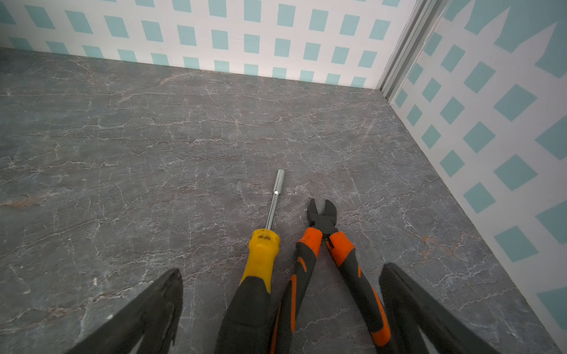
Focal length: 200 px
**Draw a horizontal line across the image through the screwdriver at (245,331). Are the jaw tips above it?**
Yep

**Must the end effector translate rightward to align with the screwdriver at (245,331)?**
Nope

